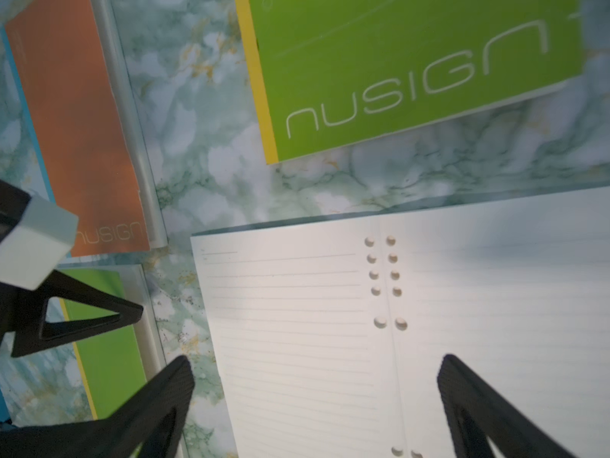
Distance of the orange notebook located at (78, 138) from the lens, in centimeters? 21.9 cm.
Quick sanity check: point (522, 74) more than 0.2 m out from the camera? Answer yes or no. No.
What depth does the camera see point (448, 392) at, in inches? 3.3 in.
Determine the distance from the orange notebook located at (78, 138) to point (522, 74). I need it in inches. 12.1 in.
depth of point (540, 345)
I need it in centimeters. 13.1 cm.
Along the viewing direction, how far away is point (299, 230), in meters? 0.166 m.
